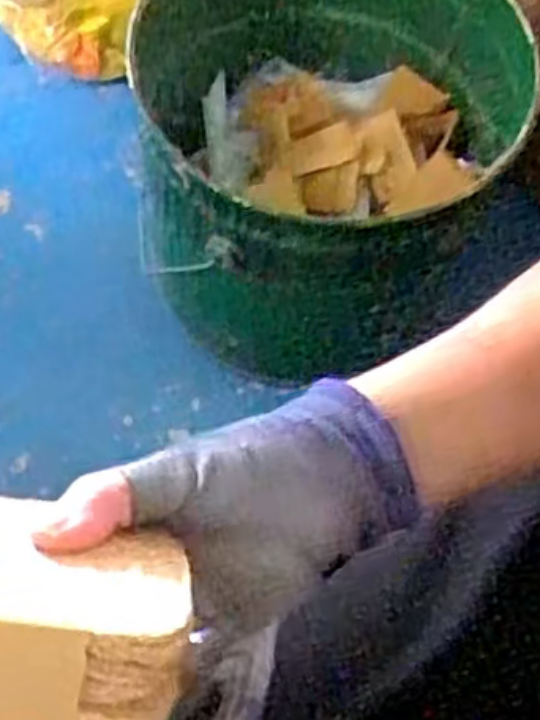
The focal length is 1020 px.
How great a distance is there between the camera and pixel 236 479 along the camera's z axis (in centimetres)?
35.5

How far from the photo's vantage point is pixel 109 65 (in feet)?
3.394

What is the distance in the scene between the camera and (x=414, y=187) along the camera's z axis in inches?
33.39

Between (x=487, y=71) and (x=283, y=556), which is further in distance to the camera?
(x=487, y=71)

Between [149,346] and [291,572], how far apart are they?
608 mm

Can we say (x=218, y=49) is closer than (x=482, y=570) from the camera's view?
No

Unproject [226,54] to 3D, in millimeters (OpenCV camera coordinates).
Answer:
(-39, -267, 896)

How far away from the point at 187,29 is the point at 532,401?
22.68 inches

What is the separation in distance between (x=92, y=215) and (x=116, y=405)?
0.663 ft

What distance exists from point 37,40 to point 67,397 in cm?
37.0

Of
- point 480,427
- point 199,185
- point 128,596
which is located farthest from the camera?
point 199,185

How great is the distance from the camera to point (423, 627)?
1.440 feet

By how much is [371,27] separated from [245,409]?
0.356 meters

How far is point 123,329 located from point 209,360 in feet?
0.291

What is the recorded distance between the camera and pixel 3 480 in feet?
2.911

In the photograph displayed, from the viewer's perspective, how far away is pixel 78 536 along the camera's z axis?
1.054 ft

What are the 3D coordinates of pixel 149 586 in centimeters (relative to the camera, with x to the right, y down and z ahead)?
(-3.8, 7.1, 31.6)

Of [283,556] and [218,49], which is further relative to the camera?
[218,49]

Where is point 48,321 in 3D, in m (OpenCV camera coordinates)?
(-0.212, -0.037, 0.961)

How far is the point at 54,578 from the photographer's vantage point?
306 millimetres

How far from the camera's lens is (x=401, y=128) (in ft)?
2.801

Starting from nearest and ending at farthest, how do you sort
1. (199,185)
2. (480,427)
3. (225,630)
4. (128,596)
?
1. (128,596)
2. (225,630)
3. (480,427)
4. (199,185)

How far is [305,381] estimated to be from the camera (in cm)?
93.3
